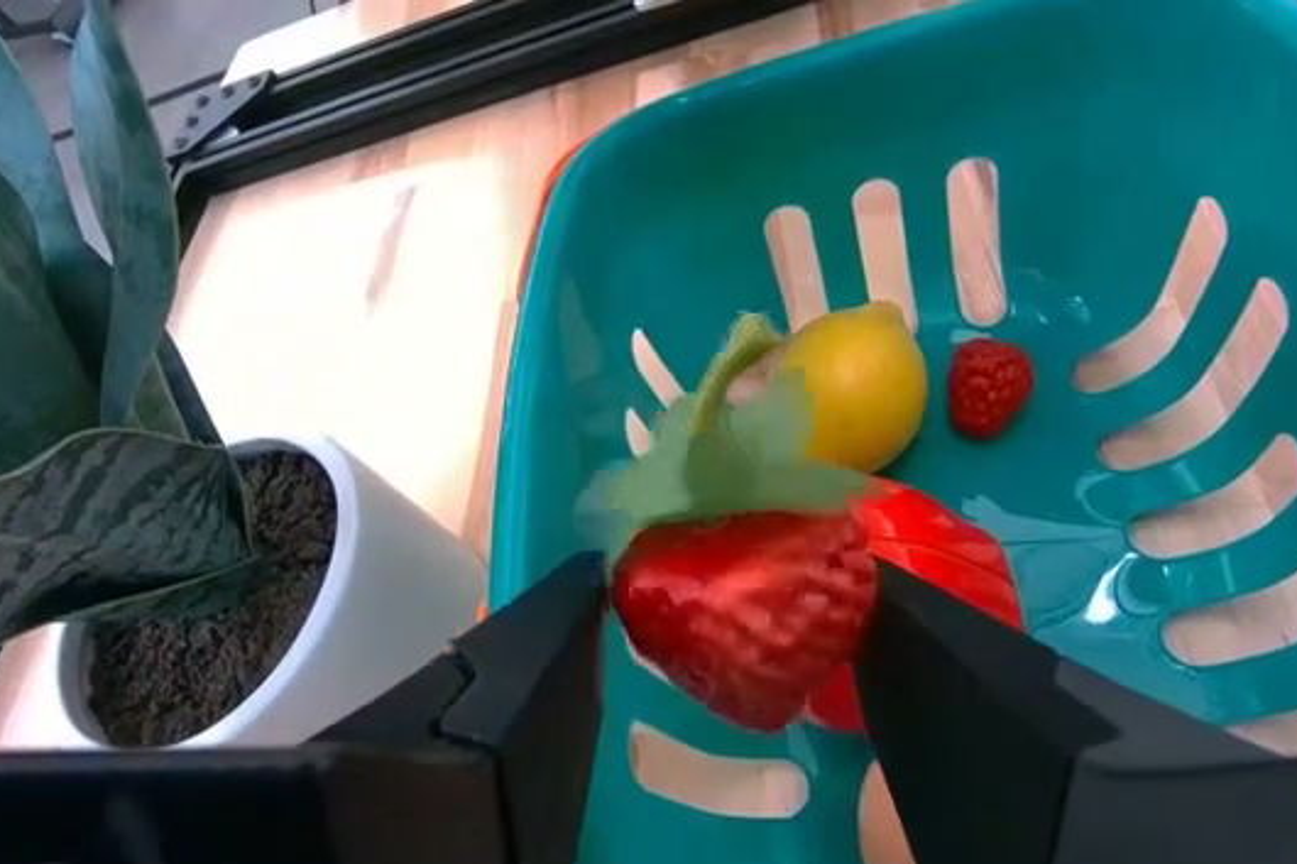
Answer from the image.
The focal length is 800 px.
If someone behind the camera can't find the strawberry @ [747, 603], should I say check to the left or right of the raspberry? left
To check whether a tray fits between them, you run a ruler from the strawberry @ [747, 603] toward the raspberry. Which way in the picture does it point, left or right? right
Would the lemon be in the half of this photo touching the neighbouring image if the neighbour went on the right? yes
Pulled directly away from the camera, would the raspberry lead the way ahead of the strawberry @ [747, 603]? yes
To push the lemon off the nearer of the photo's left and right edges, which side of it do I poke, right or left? left
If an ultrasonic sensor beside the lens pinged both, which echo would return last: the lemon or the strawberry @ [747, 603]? the lemon
